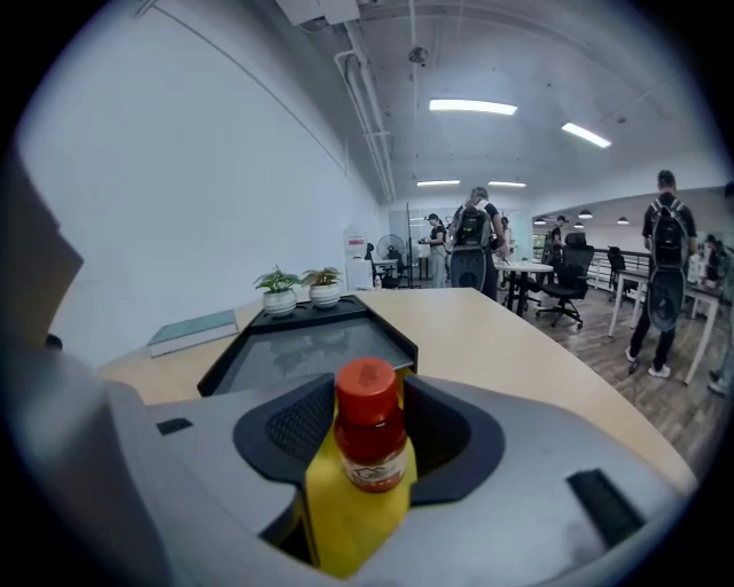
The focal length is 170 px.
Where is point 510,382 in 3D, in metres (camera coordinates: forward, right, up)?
(0.176, 0.193, -0.127)

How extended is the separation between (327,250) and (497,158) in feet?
17.891

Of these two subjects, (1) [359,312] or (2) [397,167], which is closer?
(1) [359,312]

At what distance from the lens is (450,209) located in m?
4.401

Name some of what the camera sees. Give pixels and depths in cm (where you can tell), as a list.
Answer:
- small bottle (369, 435): 8.8 cm
- yellow box wall (344, 515)

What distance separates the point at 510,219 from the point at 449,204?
1965 millimetres

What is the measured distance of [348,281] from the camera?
2313 millimetres

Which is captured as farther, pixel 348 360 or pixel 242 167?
pixel 242 167

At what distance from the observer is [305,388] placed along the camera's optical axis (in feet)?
0.278

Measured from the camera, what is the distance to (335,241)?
1972mm

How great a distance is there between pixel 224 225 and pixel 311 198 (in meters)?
0.964

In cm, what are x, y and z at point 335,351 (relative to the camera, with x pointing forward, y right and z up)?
(19.6, -3.9, -7.4)

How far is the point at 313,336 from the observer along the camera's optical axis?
0.235 metres

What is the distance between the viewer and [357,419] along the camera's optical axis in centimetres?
8.7

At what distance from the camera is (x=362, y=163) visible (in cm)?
357.6

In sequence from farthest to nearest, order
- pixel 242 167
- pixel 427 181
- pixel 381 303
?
pixel 427 181, pixel 242 167, pixel 381 303

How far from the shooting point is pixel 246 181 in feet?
2.381

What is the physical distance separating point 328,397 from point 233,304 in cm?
84.4
